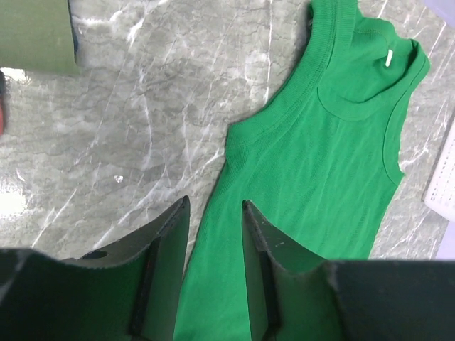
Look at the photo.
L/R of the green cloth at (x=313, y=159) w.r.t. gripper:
right
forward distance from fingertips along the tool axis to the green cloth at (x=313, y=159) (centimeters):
15.7
